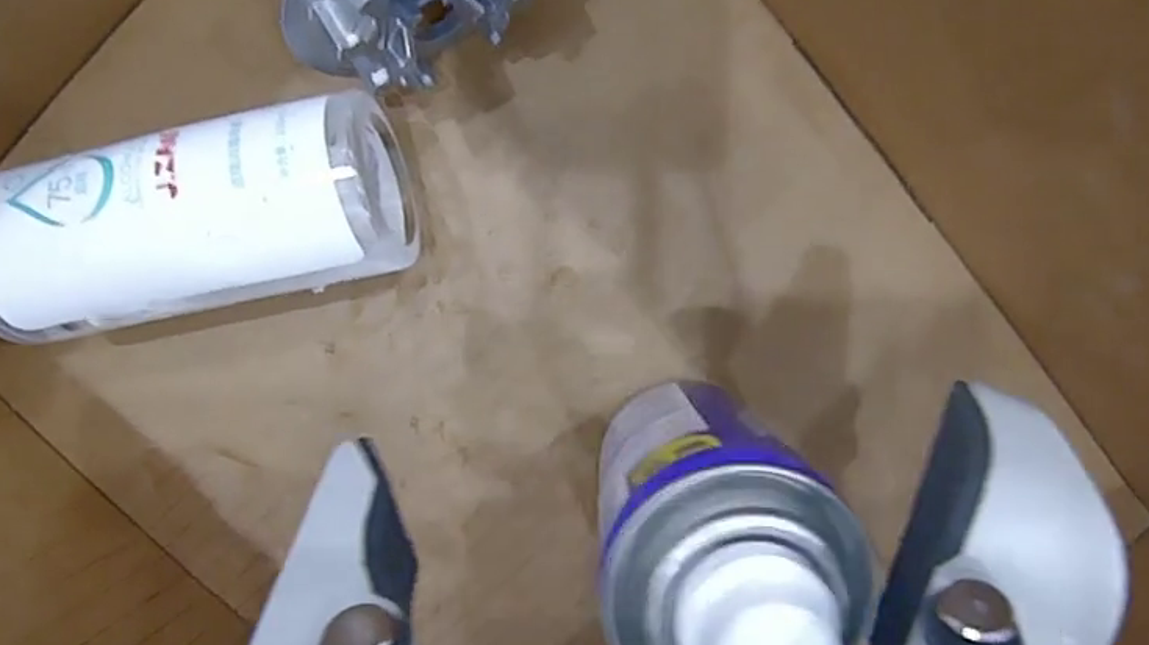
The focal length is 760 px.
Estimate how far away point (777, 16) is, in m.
0.184
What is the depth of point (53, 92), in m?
0.184
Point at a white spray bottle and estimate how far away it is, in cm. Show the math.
Position in the image: (164, 219)
Endpoints: (97, 149), (135, 327)
Size in pixels = sqrt((135 - 97)^2 + (327 - 149)^2) = 182 px
Physical size ≈ 4.0 cm
Depth = focal length * physical size / size in pixels = 760 * 4.0 / 182 = 16.7 cm
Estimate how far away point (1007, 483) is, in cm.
9.4
